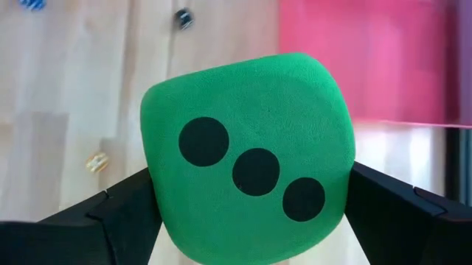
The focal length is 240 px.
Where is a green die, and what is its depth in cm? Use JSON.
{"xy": [248, 135], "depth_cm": 8.3}
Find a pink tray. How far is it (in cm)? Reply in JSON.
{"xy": [379, 40], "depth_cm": 30.4}
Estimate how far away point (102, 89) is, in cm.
23.4
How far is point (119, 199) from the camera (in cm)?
6.9
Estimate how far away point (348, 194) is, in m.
0.093
